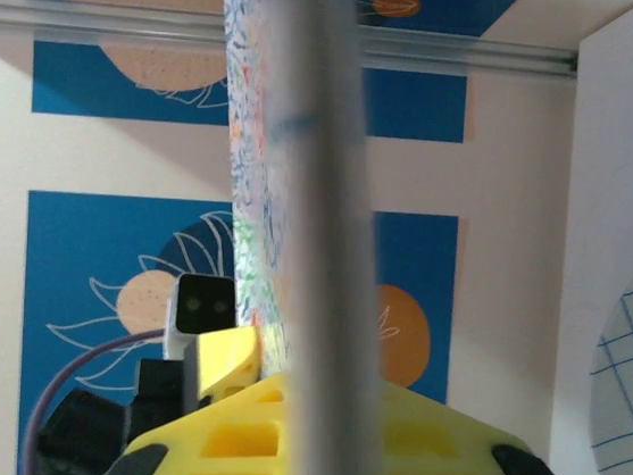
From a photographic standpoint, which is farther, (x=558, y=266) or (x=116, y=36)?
(x=558, y=266)

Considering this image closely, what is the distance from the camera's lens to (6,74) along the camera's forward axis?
0.616 m

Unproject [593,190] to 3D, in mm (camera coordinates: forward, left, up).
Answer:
(545, -345, 59)

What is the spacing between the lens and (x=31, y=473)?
291 millimetres

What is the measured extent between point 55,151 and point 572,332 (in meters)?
0.742

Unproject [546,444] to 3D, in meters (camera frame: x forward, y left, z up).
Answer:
(0.674, -0.352, -0.318)

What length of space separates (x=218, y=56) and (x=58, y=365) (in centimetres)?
49.2

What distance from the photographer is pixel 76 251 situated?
24.88 inches

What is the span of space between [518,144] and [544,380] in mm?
358

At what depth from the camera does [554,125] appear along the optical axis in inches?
25.86

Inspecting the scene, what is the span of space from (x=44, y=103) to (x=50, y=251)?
0.675ft

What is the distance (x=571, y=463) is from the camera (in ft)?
1.834

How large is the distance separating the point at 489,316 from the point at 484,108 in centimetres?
30.9

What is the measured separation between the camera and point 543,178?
0.659 metres

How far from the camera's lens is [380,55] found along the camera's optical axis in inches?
24.52

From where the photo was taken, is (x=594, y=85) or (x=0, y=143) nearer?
(x=594, y=85)

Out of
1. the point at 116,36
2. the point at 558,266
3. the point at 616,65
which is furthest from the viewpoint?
the point at 558,266

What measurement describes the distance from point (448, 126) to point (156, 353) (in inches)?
21.05

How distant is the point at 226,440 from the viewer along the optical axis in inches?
2.79

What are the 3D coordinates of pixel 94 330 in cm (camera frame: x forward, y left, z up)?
(63.6, 31.4, -13.1)

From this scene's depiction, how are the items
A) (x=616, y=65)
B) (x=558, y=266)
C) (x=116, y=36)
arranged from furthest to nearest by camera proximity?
(x=558, y=266)
(x=116, y=36)
(x=616, y=65)

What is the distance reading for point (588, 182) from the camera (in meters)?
0.556
